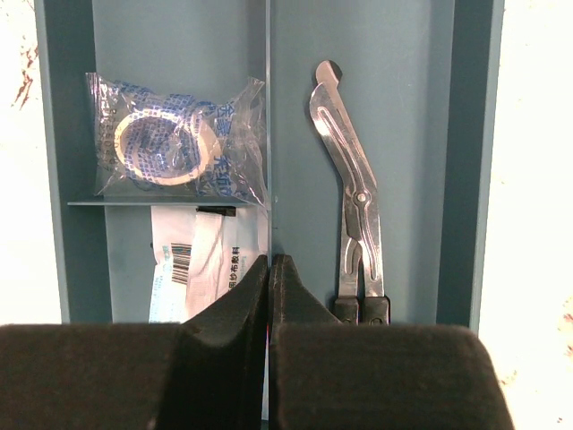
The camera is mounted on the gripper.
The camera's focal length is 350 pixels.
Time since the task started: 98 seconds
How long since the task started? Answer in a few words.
98 seconds
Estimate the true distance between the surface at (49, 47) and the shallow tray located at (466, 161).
16.3 cm.
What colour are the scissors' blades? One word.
Silver
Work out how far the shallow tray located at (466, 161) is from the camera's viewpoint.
14.1 cm.
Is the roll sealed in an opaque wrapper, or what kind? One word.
Transparent
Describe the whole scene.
A grey-blue divided tray sits on a pale surface, seen from above. Its left side holds a roll in clear plastic with blue print and some white packets, while a pair of metal scissors lies on the right. Dark gripper fingers reach in from the bottom edge.
